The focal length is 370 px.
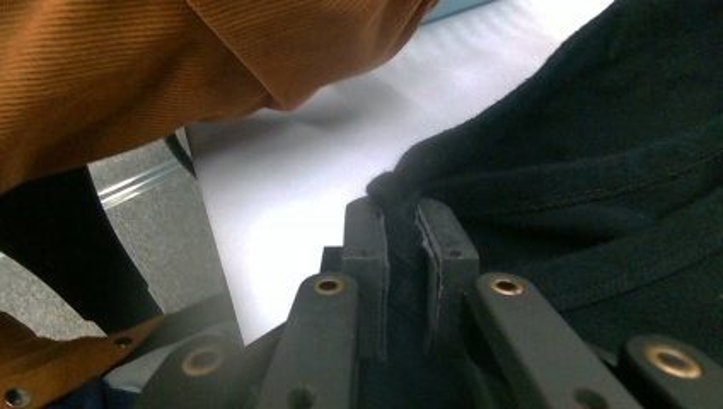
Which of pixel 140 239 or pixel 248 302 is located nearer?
pixel 248 302

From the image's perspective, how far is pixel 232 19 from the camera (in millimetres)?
122

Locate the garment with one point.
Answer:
[578,154]

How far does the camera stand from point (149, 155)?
1.297m

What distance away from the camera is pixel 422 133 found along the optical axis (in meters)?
0.215

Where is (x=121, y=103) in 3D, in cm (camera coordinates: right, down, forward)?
(-9.2, -3.9, 14.2)

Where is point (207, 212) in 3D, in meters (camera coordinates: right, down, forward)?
(-0.080, 0.004, 0.194)

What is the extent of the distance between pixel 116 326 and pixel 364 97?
1.135ft

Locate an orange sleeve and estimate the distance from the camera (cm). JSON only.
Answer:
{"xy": [154, 69], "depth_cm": 13.5}

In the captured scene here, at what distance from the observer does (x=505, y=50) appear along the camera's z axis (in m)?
0.259

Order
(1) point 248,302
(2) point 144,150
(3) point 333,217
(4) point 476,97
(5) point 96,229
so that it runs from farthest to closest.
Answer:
(2) point 144,150 → (5) point 96,229 → (4) point 476,97 → (3) point 333,217 → (1) point 248,302

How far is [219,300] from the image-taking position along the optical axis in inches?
14.26

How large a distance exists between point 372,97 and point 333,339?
0.203m

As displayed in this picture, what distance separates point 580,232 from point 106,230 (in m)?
0.350

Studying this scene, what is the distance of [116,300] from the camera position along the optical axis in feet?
1.170

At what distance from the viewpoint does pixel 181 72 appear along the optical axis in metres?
0.142

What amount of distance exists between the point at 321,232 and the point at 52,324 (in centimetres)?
112.3

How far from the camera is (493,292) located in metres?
0.069

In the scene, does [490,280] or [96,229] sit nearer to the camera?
[490,280]
